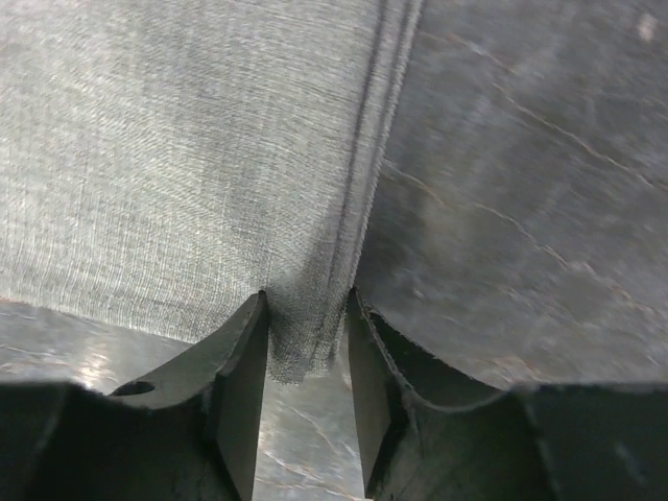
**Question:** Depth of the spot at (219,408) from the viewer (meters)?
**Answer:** 0.061 m.

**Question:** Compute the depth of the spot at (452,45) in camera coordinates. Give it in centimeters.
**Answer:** 13.0 cm.

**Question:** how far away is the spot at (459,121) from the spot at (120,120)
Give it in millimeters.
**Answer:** 104 mm.

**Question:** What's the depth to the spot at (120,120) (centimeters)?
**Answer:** 13.8 cm.

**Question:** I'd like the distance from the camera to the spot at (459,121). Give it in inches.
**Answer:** 5.3 in.

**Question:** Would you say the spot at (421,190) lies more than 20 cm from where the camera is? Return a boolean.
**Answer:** False

